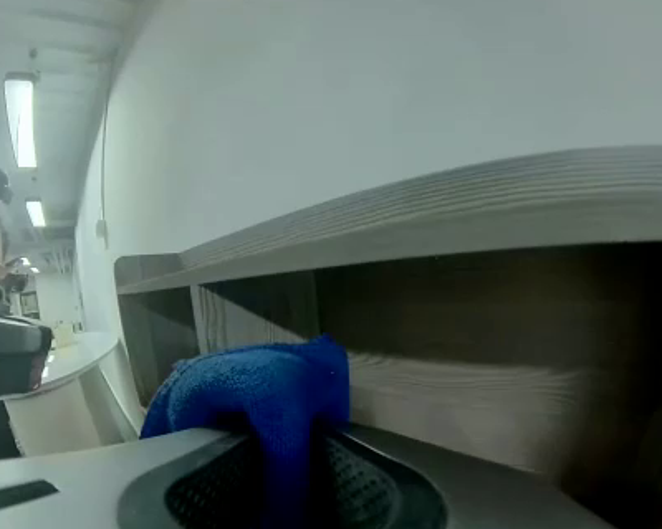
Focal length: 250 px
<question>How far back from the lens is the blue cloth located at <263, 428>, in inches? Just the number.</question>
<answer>3</answer>
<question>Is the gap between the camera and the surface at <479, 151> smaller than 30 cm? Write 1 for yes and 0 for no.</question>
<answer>1</answer>
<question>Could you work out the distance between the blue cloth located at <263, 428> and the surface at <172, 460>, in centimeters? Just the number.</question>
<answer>4</answer>
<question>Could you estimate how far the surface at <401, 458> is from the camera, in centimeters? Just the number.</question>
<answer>6</answer>
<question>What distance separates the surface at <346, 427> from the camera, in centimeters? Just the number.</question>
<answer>8</answer>
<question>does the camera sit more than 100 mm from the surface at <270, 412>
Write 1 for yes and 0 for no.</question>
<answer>0</answer>
